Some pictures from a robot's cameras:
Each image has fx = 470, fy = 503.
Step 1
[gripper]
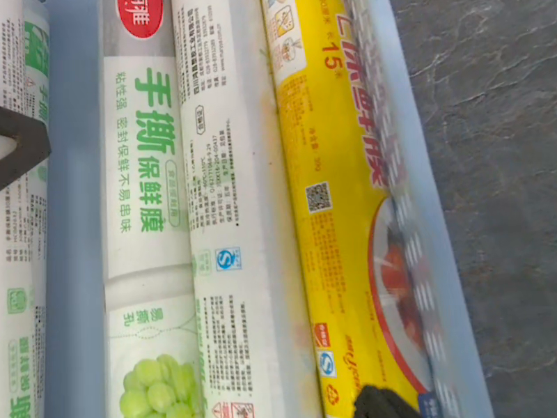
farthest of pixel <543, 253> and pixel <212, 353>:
pixel <543, 253>
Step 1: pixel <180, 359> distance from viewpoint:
0.208 m
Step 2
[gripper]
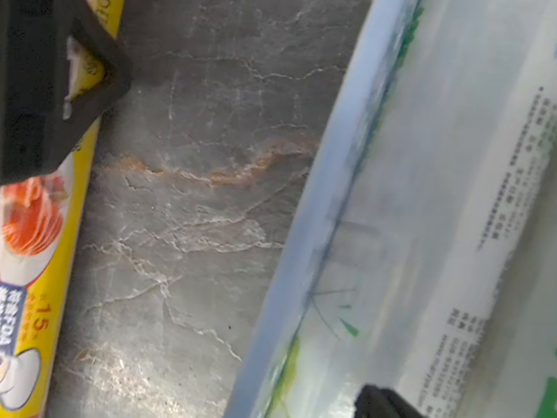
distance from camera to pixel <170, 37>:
0.213 m
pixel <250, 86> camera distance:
0.208 m
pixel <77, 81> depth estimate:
0.161 m
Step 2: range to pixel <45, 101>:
0.123 m
